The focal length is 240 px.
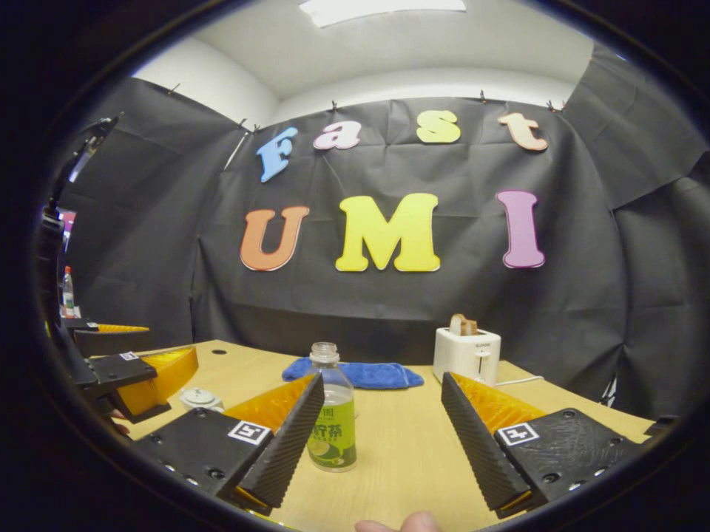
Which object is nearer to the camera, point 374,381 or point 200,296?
point 374,381

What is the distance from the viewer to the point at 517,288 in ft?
2.03

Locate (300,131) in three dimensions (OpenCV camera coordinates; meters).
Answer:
(-0.352, -0.891, 1.161)

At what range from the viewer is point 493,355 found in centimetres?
42.7

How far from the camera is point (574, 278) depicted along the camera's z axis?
0.53m

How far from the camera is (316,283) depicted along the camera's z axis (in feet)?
2.74

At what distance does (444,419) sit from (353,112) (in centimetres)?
154.0

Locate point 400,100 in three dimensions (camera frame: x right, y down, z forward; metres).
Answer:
(0.213, -1.085, 1.024)

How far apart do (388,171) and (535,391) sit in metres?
0.98

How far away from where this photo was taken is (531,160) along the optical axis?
26.94 inches

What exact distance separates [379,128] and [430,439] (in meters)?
1.31

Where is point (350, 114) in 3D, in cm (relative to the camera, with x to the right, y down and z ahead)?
(-6.5, -97.4, 108.8)

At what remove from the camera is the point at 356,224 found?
0.85 metres

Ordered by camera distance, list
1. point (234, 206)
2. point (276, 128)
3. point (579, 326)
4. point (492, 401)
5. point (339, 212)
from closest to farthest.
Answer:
point (492, 401)
point (579, 326)
point (339, 212)
point (234, 206)
point (276, 128)

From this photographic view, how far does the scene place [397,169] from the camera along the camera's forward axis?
87.4cm

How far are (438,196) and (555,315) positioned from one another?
2.073 feet

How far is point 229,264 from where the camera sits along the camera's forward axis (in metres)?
0.99

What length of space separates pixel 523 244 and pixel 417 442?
707mm

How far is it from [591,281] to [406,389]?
2.434 feet

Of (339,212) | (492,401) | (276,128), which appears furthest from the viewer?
(276,128)

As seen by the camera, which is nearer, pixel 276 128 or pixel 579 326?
pixel 579 326

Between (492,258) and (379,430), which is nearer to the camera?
(379,430)

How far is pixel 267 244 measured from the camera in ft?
3.15
